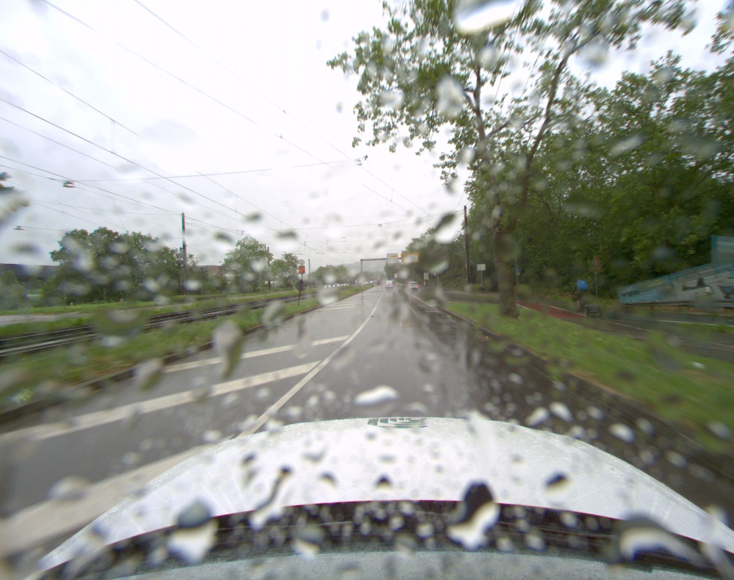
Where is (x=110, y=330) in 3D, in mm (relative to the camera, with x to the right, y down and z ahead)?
(-9211, 1416, 13898)

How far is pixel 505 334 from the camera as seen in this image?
8.67 m

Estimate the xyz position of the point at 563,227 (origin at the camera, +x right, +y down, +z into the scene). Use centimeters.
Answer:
(1757, -547, 3084)

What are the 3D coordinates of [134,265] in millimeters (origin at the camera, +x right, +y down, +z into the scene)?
(-37600, -3970, 61933)

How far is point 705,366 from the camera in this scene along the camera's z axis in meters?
5.56

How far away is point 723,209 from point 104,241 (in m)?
68.5

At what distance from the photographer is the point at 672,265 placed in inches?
873

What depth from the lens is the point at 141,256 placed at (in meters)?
61.2

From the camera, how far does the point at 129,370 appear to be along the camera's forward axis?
639 cm

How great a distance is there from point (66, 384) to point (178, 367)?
5.66ft

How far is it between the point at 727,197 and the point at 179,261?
7461cm

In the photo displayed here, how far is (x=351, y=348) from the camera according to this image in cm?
835

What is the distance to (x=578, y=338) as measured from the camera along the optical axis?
26.6 feet

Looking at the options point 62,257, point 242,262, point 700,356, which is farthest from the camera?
point 242,262

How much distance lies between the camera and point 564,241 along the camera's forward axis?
93.8 feet

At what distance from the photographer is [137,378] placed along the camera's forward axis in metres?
6.38

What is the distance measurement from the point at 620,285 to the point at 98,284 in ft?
218

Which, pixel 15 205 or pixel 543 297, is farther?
pixel 543 297

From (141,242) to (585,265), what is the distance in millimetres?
67862

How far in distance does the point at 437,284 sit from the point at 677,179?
188 feet

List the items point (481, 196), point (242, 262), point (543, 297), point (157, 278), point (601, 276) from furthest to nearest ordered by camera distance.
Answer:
point (242, 262)
point (157, 278)
point (543, 297)
point (601, 276)
point (481, 196)

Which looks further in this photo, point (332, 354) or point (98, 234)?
point (98, 234)

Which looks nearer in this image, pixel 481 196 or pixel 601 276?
pixel 481 196
